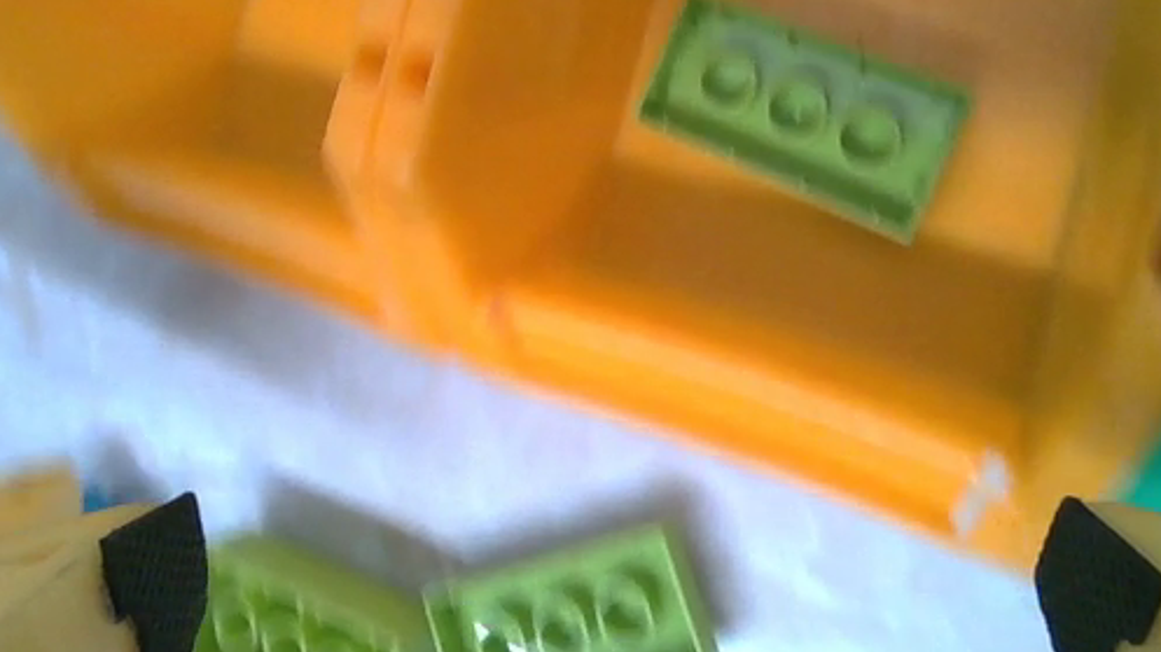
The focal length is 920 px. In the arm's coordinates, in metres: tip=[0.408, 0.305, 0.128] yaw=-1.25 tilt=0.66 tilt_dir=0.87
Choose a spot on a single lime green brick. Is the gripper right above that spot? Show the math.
Single lime green brick: pixel (800, 113)
Spot straight below the gripper: (779, 440)
Error right in the image ≈ 0.001 m
Error up in the image ≈ 0.064 m
Image right, in the arm's axes = (cos(yaw), sin(yaw)) = (cos(-1.25), sin(-1.25)) = (0.315, -0.949)
Image up, in the arm's axes = (-sin(yaw), cos(yaw)) = (0.949, 0.315)
Move = error right × image right + error up × image up = 0.001 × (0.315, -0.949) + 0.064 × (0.949, 0.315) = (0.061, 0.019) m
Target = tip + move = (0.408, 0.305) + (0.061, 0.019) = (0.469, 0.324) m
Distance to move = √(0.061² + 0.019²) = 0.064 m
Lined up (within 0.02 m)? 0.064 ≥ 0.02, so no
